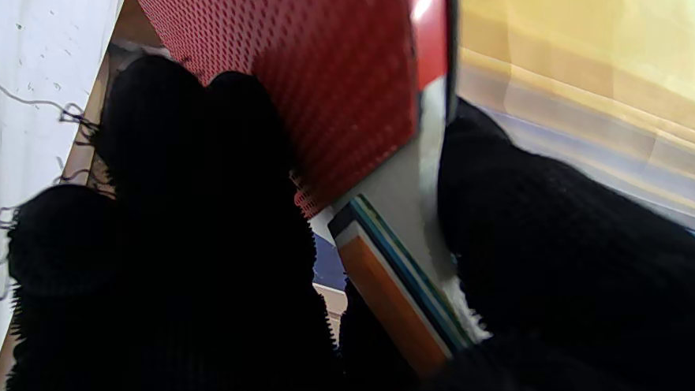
Measured from the camera, pixel [625, 76] is 625 millimetres away.
Pixel [625, 76] and pixel [408, 250] sit about 671 millimetres from each other.
Along the camera's viewing axis, pixel [658, 8] is 626 millimetres out.
